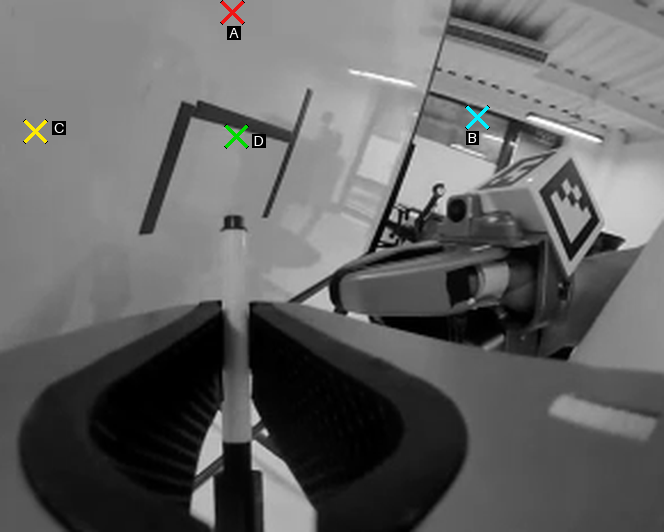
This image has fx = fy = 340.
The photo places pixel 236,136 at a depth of 0.211 meters.
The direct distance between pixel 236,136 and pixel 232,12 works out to 0.083 meters.
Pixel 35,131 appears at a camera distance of 0.092 meters.
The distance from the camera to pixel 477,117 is 4.984 meters.
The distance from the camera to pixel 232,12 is 0.148 meters.
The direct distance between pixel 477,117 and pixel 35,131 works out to 5.831 meters.
